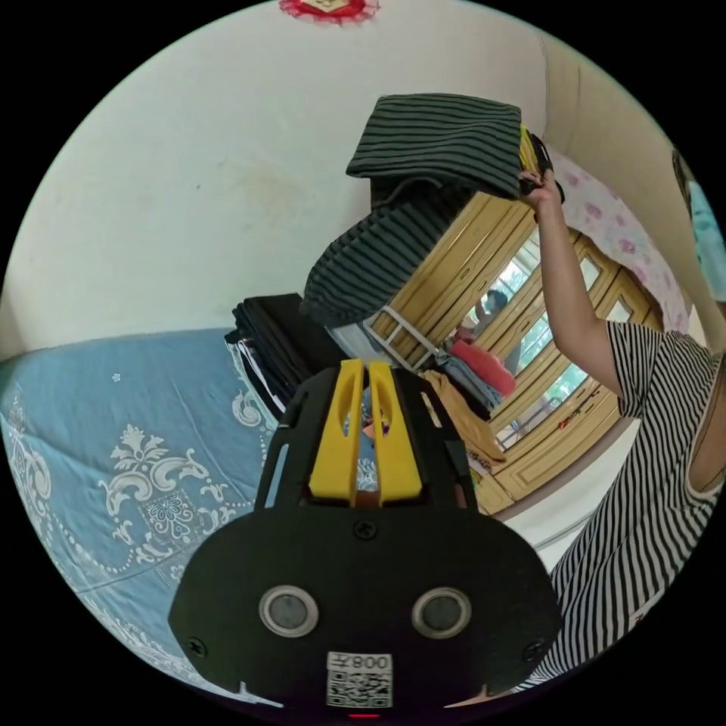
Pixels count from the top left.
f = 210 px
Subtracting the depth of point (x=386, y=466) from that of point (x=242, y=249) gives 20 in.
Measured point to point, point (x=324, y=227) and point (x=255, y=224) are 12 in apart.
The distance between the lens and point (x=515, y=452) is 56 in.
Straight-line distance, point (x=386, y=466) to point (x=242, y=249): 31 in.
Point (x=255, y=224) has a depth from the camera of 21 in.
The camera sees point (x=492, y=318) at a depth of 56 in.
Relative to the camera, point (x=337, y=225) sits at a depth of 30 in.
